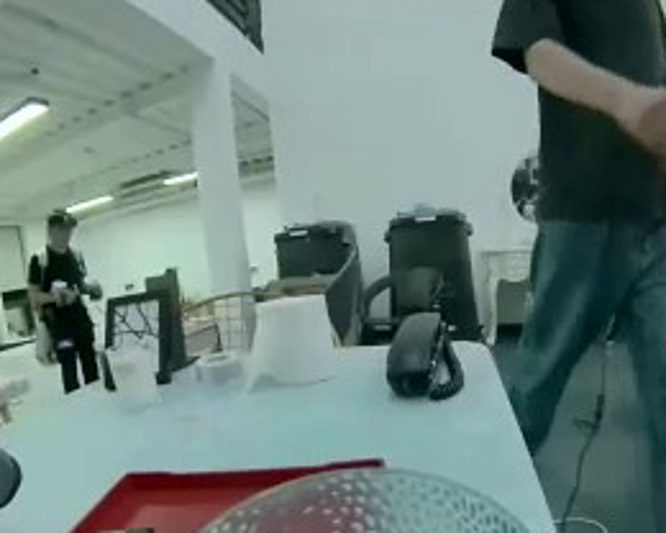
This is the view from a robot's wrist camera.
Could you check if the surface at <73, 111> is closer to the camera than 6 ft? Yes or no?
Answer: no
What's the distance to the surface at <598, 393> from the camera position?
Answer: 5.5 ft
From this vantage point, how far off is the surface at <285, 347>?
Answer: 1.5 ft
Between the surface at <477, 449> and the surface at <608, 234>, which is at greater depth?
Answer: the surface at <608, 234>
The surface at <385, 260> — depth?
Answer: 10.0 ft
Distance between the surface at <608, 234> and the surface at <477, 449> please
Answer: 2.2 ft
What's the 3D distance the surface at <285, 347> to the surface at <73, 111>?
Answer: 13.3 ft
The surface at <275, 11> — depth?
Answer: 11.1 ft
